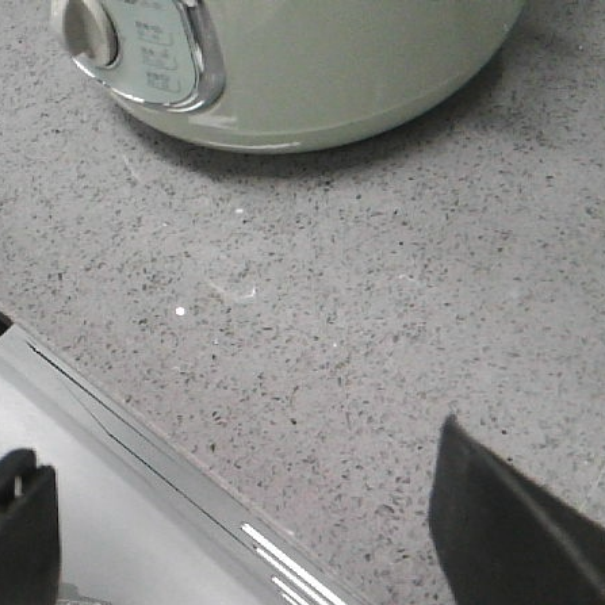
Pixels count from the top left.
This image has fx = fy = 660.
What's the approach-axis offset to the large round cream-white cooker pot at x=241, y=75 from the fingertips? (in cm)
~20.8 cm
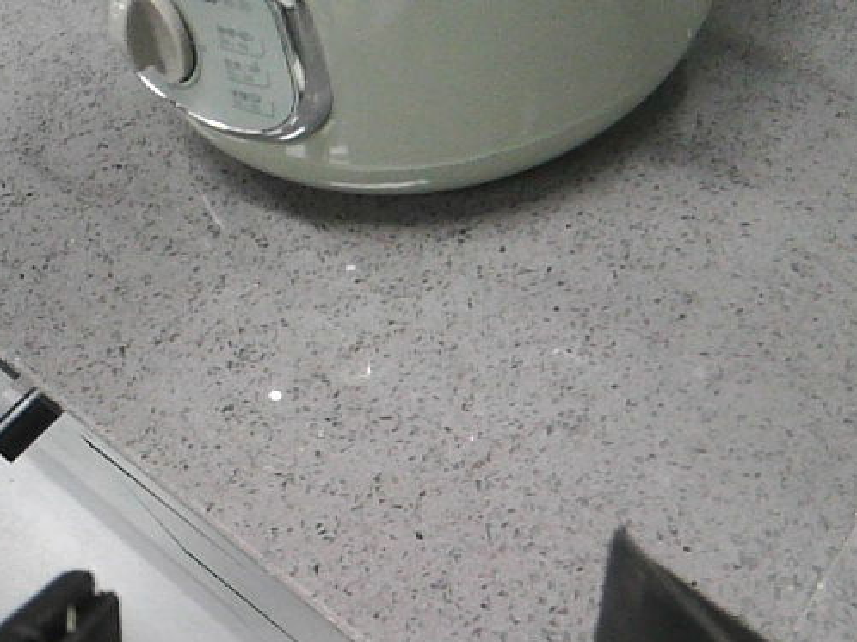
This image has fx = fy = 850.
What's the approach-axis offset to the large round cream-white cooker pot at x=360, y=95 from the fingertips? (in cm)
~20.7 cm
